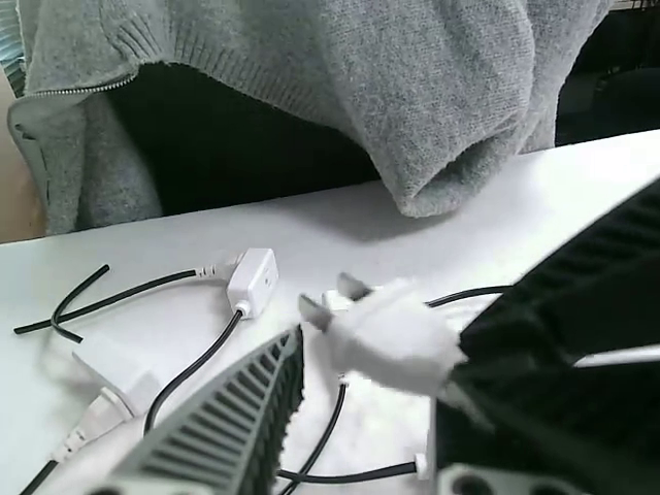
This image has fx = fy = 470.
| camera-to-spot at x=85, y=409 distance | 23.5 centimetres |
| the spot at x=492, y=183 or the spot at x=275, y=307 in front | the spot at x=275, y=307 |
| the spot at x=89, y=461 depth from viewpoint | 21.4 centimetres |
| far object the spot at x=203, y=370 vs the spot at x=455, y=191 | the spot at x=455, y=191 |
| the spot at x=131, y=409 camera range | 23.3 centimetres |
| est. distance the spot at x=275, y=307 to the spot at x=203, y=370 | 5.6 centimetres |
